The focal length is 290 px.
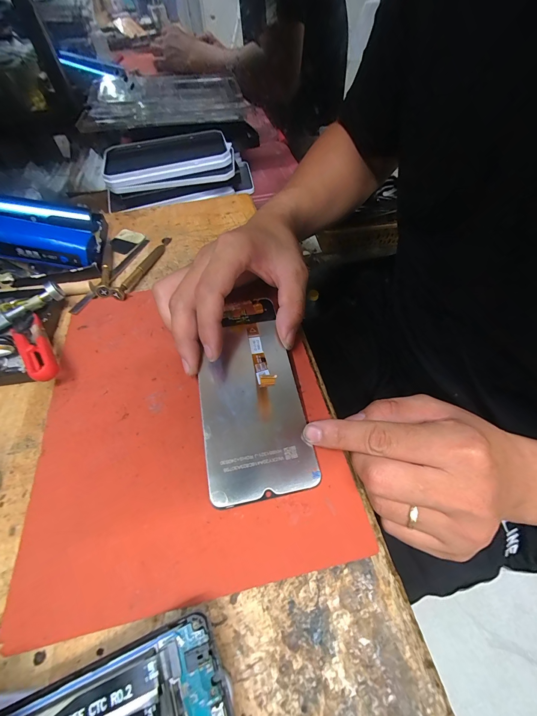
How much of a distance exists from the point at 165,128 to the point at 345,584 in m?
0.563

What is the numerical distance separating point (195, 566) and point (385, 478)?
0.118 m

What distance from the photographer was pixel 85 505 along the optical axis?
181mm

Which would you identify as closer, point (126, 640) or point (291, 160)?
point (126, 640)

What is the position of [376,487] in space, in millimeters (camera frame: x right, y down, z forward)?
(61, 73, 164)

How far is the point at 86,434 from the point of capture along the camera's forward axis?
0.683 ft

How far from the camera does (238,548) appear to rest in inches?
6.59

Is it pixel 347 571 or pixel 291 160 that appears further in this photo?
pixel 291 160

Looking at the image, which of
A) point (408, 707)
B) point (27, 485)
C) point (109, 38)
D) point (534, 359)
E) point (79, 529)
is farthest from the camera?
point (109, 38)

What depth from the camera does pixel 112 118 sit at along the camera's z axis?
0.436 m

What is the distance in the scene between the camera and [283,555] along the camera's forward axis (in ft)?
0.541

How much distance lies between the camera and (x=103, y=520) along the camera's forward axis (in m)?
0.177

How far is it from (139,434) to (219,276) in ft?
0.412

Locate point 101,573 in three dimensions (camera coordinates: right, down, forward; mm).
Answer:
(-93, 120, 161)

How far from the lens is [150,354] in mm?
247

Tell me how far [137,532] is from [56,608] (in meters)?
0.048

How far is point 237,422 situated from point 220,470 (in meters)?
0.033

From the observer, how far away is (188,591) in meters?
0.157

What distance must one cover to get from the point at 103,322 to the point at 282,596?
25.3 centimetres

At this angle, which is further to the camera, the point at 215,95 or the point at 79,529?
the point at 215,95

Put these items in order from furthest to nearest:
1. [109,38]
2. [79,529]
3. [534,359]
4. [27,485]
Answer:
1. [109,38]
2. [534,359]
3. [27,485]
4. [79,529]

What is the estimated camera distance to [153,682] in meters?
0.122

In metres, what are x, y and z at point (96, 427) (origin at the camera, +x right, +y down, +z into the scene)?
(-0.125, 0.051, 0.212)
